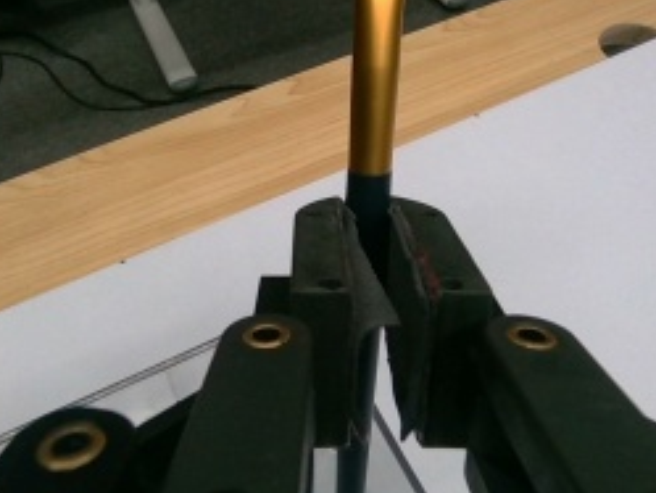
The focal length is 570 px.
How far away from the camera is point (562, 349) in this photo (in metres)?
0.072

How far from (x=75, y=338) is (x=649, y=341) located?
0.244 meters

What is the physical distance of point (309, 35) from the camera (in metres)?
1.445

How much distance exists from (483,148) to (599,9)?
0.602ft

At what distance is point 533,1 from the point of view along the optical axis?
1.329 ft

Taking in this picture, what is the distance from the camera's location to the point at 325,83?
36.4 cm

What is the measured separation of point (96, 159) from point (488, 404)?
1.013 feet

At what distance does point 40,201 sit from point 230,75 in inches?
44.14

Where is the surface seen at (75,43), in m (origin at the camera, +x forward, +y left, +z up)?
(1.448, 0.664, 0.531)

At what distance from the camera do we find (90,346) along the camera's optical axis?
24.3cm

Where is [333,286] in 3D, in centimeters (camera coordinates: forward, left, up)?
(8.1, -0.1, -0.5)

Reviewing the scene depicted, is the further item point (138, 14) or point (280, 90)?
point (138, 14)

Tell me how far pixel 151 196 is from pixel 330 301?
25.9 cm

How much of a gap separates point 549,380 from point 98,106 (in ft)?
4.655

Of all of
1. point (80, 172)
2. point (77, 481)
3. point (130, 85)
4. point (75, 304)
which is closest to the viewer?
point (77, 481)

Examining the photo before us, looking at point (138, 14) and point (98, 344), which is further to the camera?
point (138, 14)

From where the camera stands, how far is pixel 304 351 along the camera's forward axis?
0.070m

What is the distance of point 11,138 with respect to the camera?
1.266 m

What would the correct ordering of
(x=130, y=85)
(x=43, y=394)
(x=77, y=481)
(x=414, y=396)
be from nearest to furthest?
(x=77, y=481)
(x=414, y=396)
(x=43, y=394)
(x=130, y=85)

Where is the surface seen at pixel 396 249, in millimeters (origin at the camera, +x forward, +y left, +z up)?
(99, -12, 0)

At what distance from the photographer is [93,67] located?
1396 mm

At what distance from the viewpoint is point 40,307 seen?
255 mm

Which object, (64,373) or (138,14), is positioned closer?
(64,373)
